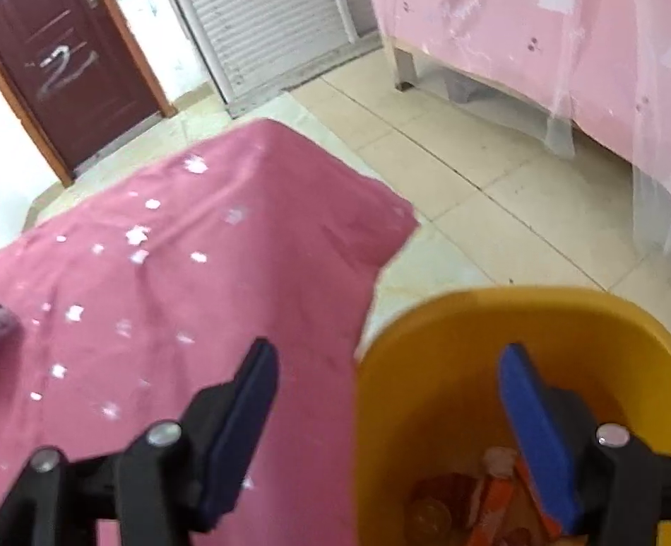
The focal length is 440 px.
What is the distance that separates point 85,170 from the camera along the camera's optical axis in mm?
2469

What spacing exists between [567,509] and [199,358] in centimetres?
14.4

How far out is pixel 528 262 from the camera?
101.6cm

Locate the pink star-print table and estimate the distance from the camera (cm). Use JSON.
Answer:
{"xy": [168, 260], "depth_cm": 21.6}

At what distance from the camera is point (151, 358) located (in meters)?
0.178

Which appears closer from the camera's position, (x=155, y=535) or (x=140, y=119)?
(x=155, y=535)

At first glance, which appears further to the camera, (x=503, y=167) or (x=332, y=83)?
(x=332, y=83)

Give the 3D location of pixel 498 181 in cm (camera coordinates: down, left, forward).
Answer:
(-27.4, -48.6, 122.2)

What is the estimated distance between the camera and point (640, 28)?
624 millimetres

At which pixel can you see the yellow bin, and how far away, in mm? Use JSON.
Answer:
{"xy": [522, 302], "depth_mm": 254}

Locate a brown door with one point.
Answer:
[42, 11]

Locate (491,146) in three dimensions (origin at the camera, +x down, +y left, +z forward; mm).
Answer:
(-417, -510, 1332)

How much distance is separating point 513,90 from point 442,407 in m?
1.051

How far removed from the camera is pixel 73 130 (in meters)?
2.304

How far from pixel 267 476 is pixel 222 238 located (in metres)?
0.121

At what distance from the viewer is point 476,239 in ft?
3.677

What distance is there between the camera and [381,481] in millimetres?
326

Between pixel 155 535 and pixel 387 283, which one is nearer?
pixel 155 535

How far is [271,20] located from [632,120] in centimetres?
173.1

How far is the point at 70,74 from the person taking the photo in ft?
6.879
